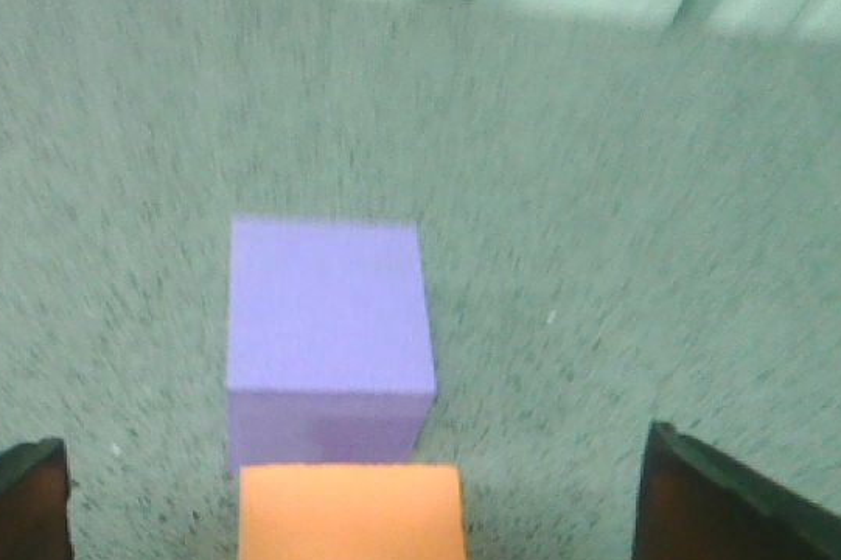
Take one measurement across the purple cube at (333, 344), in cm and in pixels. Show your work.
True size ≈ 5.9 cm
Edges: (229, 344), (431, 344)
Apparent size = 431 - 229 = 202 px
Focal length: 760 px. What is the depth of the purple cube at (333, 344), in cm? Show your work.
Depth = focal length * true size / apparent size = 760 * 5.9 / 202 = 22.2 cm
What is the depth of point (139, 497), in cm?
24.9
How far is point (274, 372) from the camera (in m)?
0.213
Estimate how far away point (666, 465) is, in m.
0.090
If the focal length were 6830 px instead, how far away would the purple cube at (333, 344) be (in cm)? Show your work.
Depth = focal length * true size / apparent size = 6830 * 5.9 / 202 = 199.5 cm
